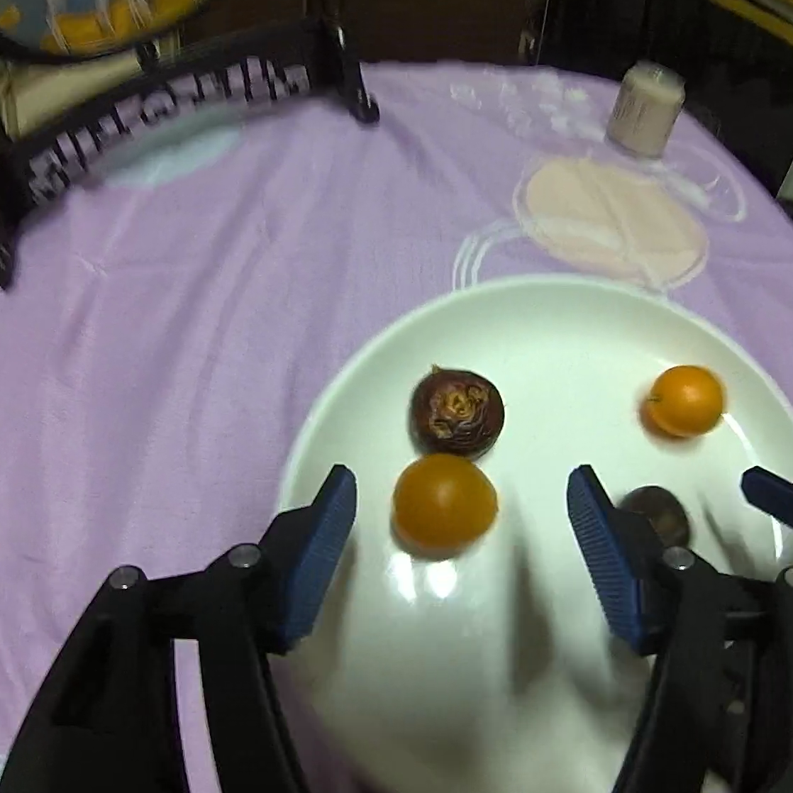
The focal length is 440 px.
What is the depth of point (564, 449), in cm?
19.1
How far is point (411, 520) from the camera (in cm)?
14.2
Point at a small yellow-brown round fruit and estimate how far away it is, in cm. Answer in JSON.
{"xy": [445, 503], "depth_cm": 14.2}
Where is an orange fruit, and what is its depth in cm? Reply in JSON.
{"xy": [681, 404], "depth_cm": 18.1}
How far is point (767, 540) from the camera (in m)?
0.169
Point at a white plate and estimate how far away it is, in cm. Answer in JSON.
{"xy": [473, 683], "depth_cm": 13.1}
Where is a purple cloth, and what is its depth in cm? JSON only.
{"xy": [114, 411], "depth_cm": 17.3}
